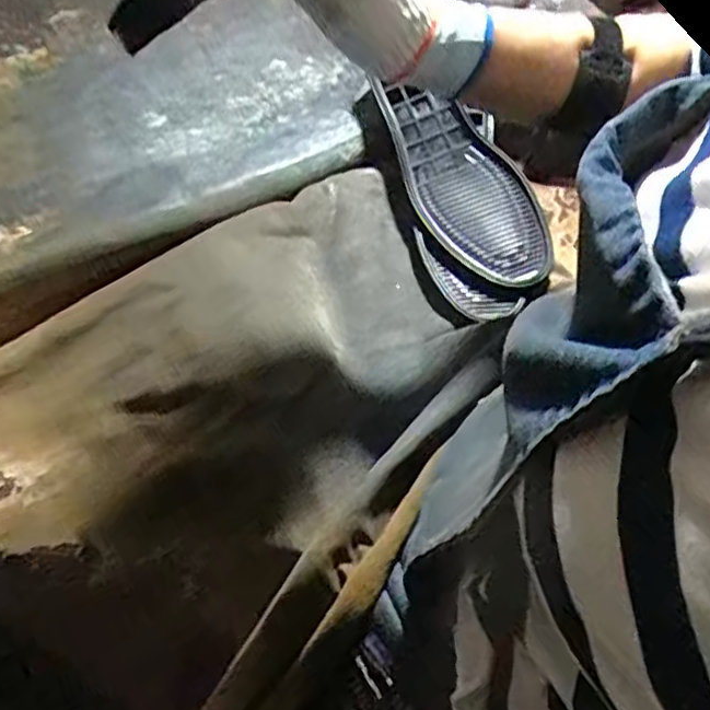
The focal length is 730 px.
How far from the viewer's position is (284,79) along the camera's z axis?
0.773 m

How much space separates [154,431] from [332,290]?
184 millimetres

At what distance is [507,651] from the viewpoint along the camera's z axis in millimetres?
337

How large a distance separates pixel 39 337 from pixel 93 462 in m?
0.120

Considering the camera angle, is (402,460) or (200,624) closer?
(402,460)

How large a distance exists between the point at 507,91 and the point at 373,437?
0.248 m

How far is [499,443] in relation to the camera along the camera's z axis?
0.431 m

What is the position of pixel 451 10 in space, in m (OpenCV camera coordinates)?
(0.058, -0.208, 0.429)

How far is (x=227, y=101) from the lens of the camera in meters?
0.745

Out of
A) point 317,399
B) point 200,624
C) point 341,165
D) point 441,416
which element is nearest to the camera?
point 441,416

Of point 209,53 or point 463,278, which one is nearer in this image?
point 463,278

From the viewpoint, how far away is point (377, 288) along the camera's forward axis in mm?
647

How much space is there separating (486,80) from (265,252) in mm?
254

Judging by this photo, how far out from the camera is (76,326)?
25.01 inches

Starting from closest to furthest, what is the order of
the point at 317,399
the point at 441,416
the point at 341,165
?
the point at 441,416, the point at 317,399, the point at 341,165

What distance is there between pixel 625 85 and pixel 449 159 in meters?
0.228

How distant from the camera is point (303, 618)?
1.490 feet

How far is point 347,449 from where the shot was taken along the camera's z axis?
504 mm

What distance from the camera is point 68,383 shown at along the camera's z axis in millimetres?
621

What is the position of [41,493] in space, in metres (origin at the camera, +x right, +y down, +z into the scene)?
(-0.253, 0.112, 0.605)

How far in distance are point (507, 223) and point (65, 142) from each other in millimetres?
438

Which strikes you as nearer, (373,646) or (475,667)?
(475,667)

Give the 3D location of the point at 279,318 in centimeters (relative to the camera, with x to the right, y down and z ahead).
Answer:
(-6.0, -2.9, 58.2)
